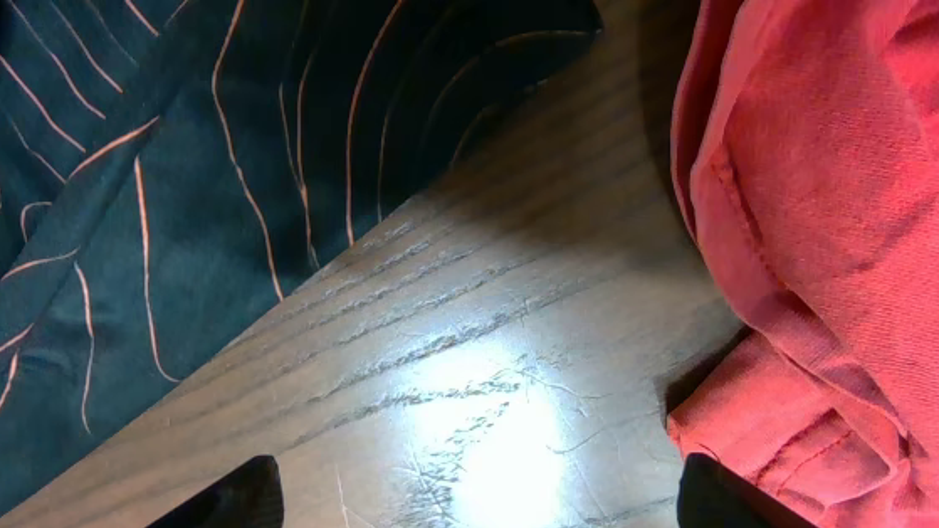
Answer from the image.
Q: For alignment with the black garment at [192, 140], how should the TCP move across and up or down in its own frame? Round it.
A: 6 centimetres left, 5 centimetres up
